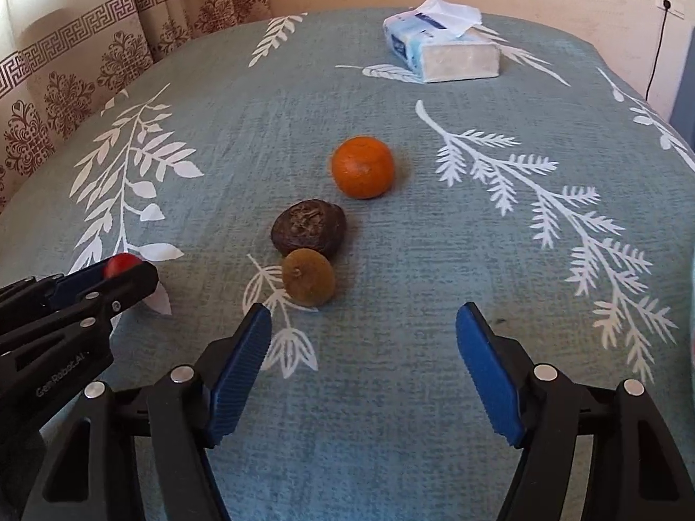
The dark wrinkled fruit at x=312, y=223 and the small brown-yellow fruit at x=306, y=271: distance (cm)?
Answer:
about 3.0 cm
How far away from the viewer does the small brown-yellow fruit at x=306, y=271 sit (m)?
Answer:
about 0.147 m
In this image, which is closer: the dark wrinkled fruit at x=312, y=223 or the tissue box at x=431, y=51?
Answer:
the dark wrinkled fruit
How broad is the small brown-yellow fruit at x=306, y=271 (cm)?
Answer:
about 2.4 cm
